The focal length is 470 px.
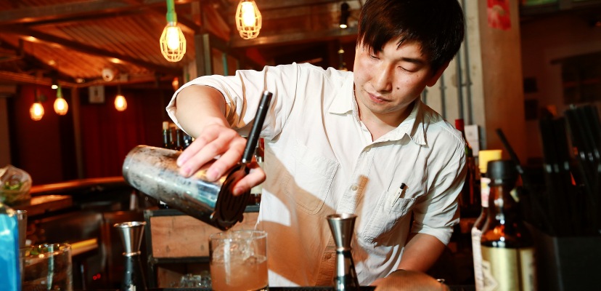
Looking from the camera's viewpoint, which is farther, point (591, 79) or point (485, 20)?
point (591, 79)

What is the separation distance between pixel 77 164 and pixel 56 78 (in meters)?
3.14

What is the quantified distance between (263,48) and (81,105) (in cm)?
565

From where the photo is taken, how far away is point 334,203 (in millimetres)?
1485

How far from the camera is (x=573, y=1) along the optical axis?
4141mm

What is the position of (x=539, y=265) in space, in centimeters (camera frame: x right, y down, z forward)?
(42, 21, 83)

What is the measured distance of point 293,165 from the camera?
1510 millimetres

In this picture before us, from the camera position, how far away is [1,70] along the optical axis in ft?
25.0

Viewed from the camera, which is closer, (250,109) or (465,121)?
(250,109)

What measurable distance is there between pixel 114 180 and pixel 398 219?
6.35 metres

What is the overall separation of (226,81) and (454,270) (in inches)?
71.2

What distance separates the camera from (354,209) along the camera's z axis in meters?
1.46

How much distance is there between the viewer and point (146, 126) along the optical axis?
11656 millimetres

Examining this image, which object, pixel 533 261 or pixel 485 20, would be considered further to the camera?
pixel 485 20

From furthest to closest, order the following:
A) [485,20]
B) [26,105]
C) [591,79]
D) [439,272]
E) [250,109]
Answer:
[26,105]
[591,79]
[485,20]
[439,272]
[250,109]

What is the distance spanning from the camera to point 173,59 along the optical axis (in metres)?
3.46

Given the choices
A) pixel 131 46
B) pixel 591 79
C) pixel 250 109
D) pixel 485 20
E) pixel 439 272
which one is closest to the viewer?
pixel 250 109

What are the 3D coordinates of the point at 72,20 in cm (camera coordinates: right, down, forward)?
(-252, -137, 519)

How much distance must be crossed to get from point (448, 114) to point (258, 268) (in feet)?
10.4

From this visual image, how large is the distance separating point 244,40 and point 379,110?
176 inches

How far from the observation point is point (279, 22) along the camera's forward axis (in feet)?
18.7

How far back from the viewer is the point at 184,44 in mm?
3252

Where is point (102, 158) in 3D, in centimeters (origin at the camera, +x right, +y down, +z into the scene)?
(-468, 30, 1114)
